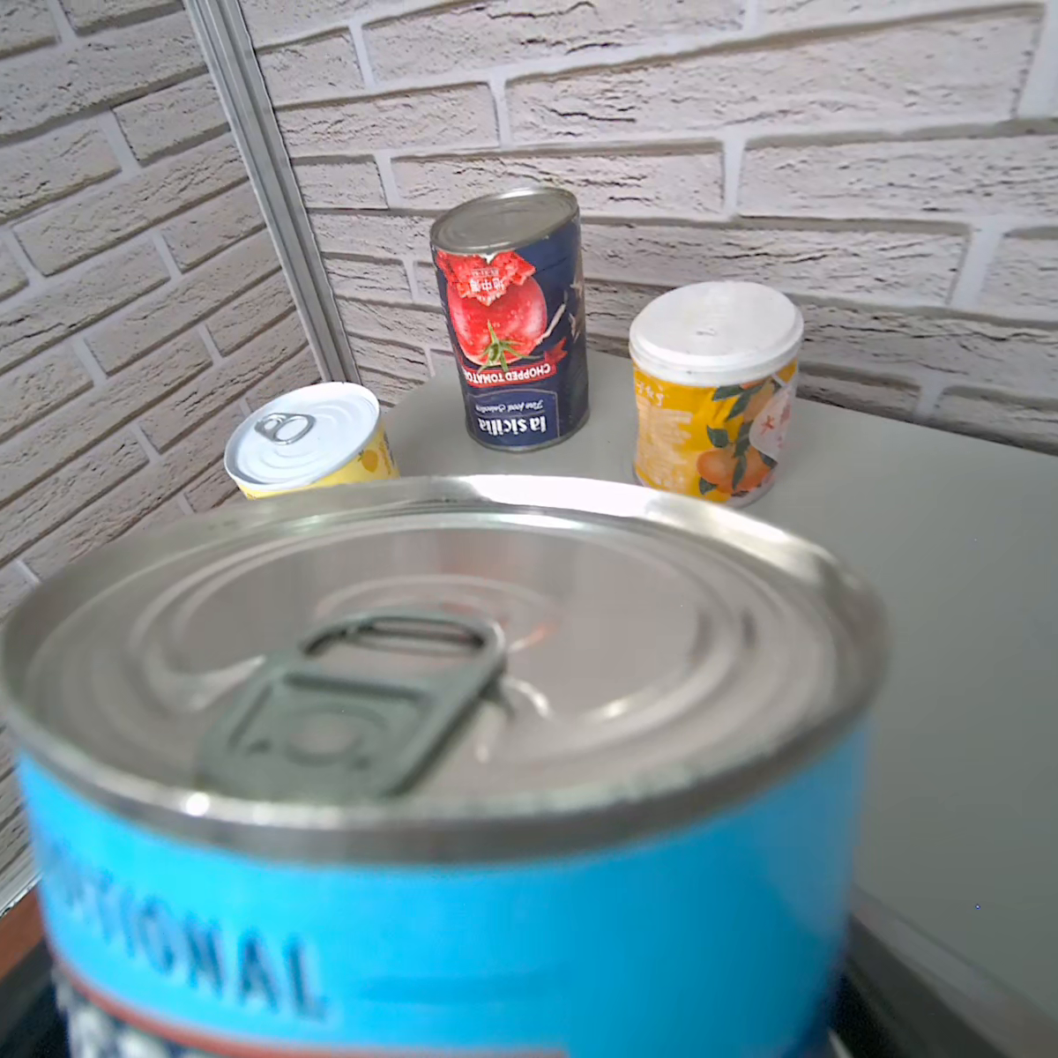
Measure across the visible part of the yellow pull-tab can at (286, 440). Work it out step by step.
Real size ≈ 7.8 cm
Edge pixels: (225, 450), (382, 426)
Size in pixels = sqrt((382 - 225)^2 + (450 - 426)^2) = 159 px
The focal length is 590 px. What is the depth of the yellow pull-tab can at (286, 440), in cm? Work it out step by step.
Depth = focal length * real size / size in pixels = 590 * 7.8 / 159 = 28.9 cm
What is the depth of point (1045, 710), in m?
0.185
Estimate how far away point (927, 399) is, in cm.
39.4
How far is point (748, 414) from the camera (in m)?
0.244
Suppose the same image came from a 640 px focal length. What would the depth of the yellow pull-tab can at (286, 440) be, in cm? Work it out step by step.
Depth = focal length * real size / size in pixels = 640 * 7.8 / 159 = 31.4 cm
